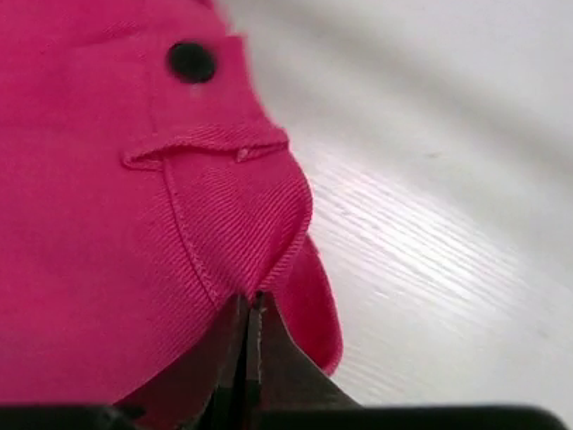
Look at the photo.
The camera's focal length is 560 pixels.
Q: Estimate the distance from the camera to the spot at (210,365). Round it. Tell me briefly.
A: The scene depth at the spot at (210,365) is 9 centimeters.
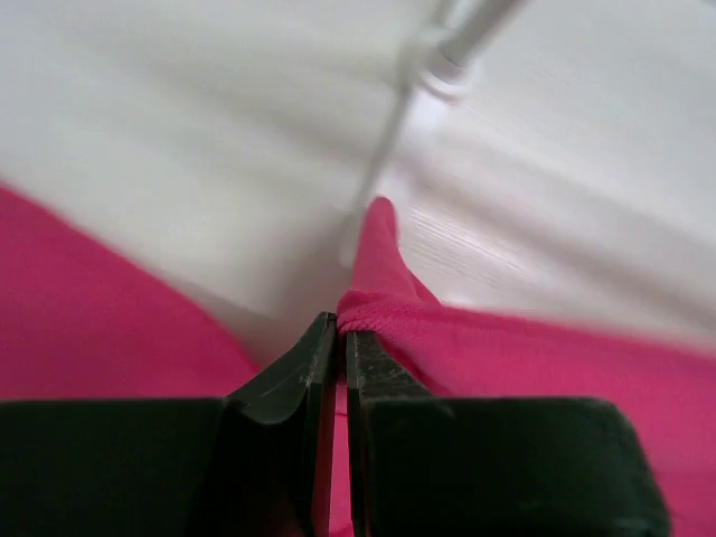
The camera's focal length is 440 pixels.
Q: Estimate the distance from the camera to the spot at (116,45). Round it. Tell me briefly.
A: The scene depth at the spot at (116,45) is 34 centimeters.
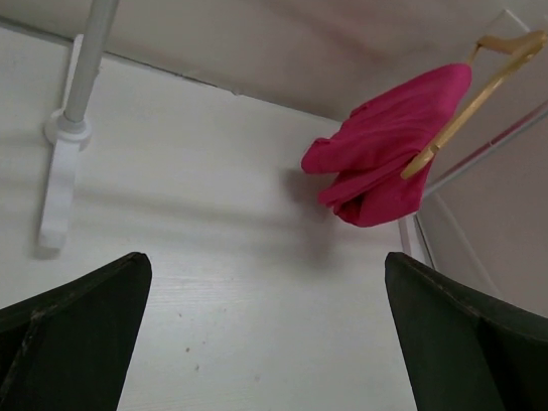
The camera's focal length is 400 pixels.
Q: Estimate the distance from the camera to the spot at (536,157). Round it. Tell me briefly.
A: The scene depth at the spot at (536,157) is 77 centimeters.
